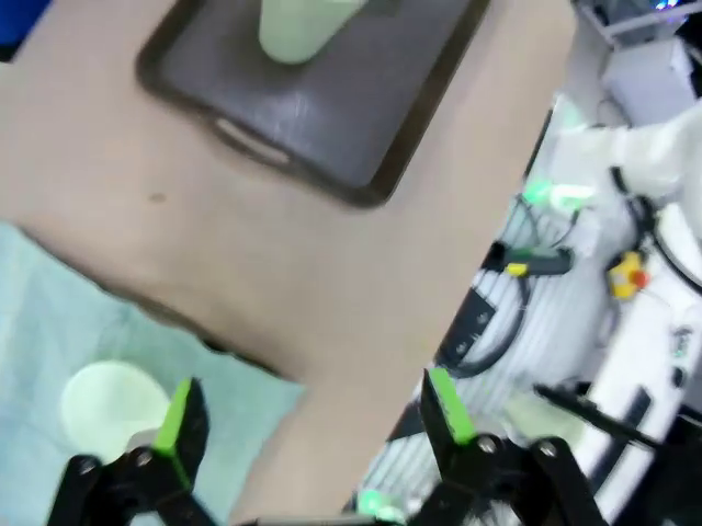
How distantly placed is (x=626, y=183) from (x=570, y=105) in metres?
0.242

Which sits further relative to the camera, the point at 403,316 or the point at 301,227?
the point at 403,316

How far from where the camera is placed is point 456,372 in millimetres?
651

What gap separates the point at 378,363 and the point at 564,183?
474 millimetres

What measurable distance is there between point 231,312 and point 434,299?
0.231 m

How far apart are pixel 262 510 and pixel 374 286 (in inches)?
12.44

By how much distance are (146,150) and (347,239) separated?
8.80 inches

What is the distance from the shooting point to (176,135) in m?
0.346

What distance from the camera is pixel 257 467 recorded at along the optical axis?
0.424 m

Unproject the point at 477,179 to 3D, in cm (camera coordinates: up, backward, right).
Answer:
(11.2, -45.3, 16.3)

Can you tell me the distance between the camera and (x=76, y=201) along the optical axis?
1.064ft

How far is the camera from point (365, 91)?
391 mm

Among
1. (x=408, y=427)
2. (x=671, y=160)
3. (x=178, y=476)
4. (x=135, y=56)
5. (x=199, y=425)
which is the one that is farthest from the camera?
(x=408, y=427)

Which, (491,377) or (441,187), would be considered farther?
(491,377)

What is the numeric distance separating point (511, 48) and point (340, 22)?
0.303 metres

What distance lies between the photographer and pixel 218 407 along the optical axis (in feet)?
1.266

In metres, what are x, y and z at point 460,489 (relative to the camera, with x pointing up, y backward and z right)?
(-0.050, -0.079, 0.027)

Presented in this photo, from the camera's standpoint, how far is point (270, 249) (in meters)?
0.392

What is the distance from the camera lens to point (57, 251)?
1.064ft

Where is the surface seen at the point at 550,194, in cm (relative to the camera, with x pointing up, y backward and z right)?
(14.2, -65.4, 38.0)

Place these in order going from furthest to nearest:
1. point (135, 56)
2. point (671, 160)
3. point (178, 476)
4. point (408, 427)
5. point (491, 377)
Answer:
point (491, 377) > point (408, 427) > point (671, 160) > point (135, 56) > point (178, 476)

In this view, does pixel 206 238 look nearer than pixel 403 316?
Yes

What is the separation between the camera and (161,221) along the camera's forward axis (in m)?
0.355
